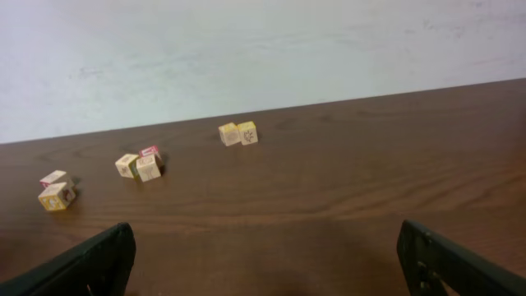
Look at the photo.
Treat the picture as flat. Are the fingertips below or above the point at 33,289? Above.
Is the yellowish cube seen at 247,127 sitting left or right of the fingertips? Left.
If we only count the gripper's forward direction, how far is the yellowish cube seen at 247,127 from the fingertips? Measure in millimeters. 373mm.
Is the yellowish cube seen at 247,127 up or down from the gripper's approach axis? Down.
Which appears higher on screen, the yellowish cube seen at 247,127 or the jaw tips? The yellowish cube seen at 247,127.
